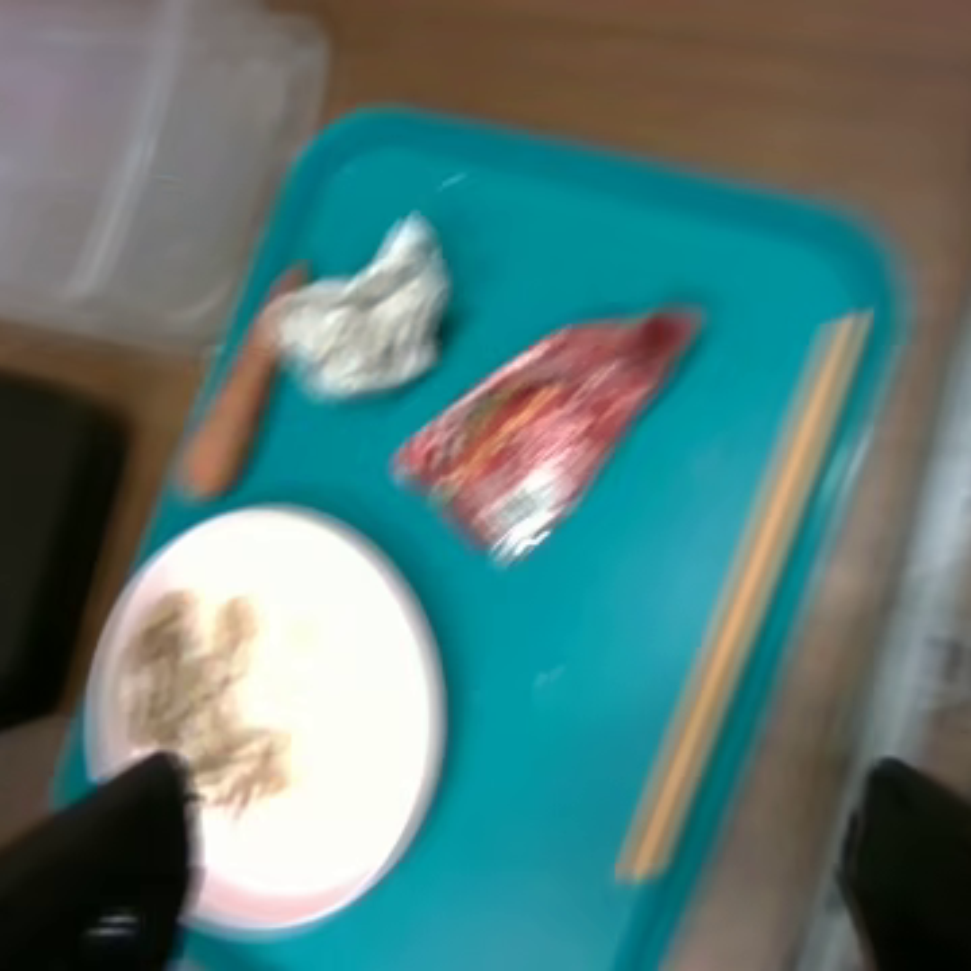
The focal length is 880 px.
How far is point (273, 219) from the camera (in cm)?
44.0
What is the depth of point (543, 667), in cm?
37.5
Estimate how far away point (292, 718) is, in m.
0.403
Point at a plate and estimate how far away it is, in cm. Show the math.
Location: (298, 853)
Edges: (165, 548), (382, 874)
Size in the image = sqrt((382 - 165)^2 + (874 - 548)^2) = 392 px
Actual size ≈ 18.8 cm
Distance = focal length * actual size / size in the image = 880 * 18.8 / 392 = 42.2 cm
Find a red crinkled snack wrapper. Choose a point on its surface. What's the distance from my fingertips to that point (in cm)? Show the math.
Where the fingertips would meet: pixel (518, 803), depth ≈ 9.5 cm
Red crinkled snack wrapper: pixel (508, 457), depth ≈ 37.8 cm
Ahead = object depth - fingertip depth = 37.8 - 9.5 = 28.3 cm
Right of the fingertips ≈ -0.5 cm
Down from the fingertips ≈ -4.6 cm
Straight-line distance = sqrt(ahead^2 + right^2 + down^2) = sqrt(28.3^2 + (-0.5)^2 + (-4.6)^2) = 28.7 cm
